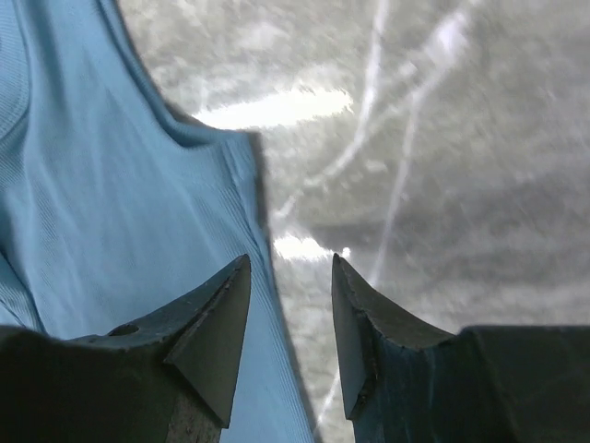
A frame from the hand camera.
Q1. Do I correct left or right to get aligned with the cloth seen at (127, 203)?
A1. To bring the tool in line with the cloth seen at (127, 203), nudge it left.

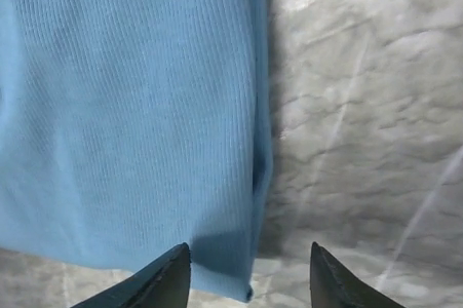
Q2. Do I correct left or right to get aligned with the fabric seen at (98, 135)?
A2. To bring the tool in line with the fabric seen at (98, 135), nudge it left.

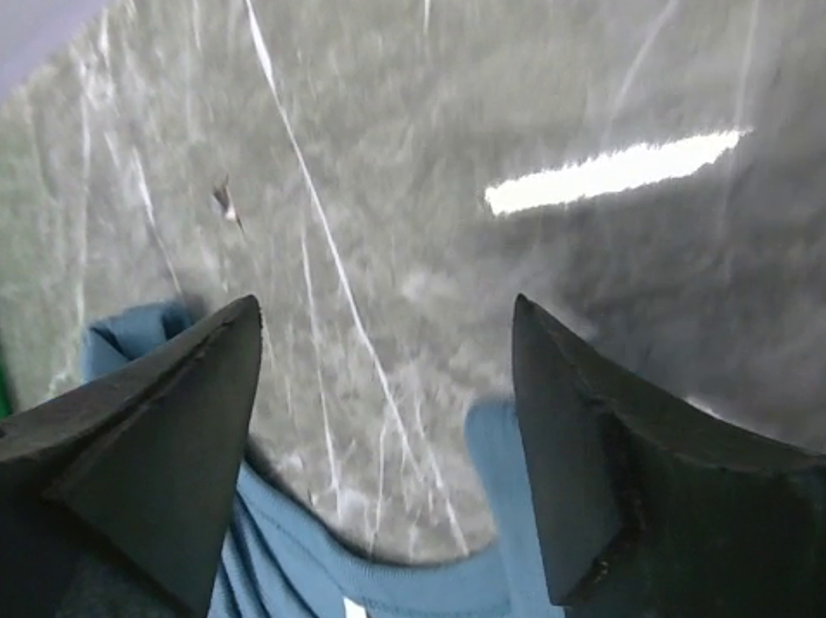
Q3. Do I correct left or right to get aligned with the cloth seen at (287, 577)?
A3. To bring the tool in line with the cloth seen at (287, 577), nudge it left.

